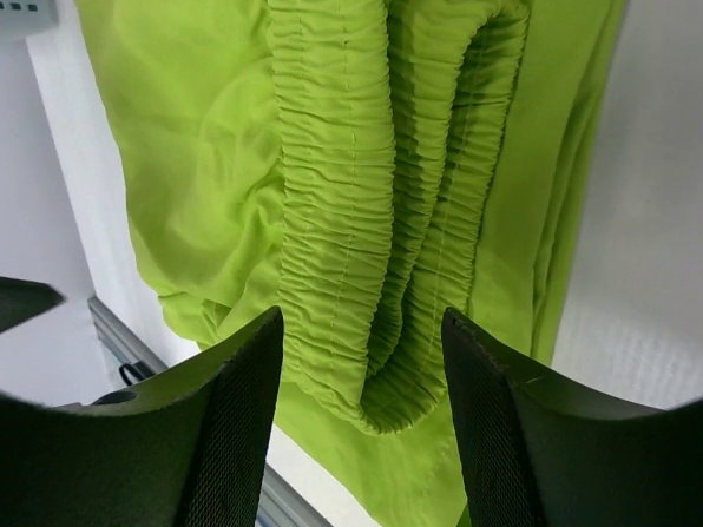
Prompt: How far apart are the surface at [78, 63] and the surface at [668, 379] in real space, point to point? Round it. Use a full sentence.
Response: As the crow flies, the surface at [78, 63] to the surface at [668, 379] is 21 in.

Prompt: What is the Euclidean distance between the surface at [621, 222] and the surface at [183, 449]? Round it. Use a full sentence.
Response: The estimated distance from the surface at [183, 449] to the surface at [621, 222] is 5 in.

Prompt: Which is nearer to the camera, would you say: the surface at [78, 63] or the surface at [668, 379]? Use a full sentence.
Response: Measured from the camera, the closer of the surface at [78, 63] and the surface at [668, 379] is the surface at [668, 379].

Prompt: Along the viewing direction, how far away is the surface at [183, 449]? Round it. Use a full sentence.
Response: Measured from the camera, the surface at [183, 449] is 3 in away.

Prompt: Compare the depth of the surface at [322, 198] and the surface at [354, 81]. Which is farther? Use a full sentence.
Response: Of the surface at [322, 198] and the surface at [354, 81], the camera is farther from the surface at [322, 198].

